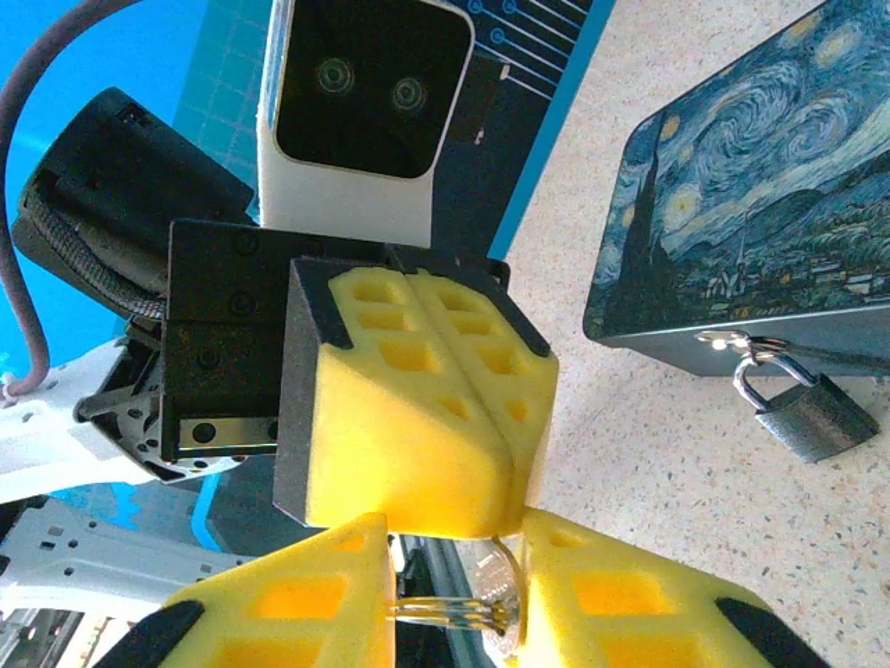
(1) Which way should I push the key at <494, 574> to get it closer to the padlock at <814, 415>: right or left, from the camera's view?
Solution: Right.
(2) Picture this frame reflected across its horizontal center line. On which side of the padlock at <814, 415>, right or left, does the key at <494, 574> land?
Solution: Left.
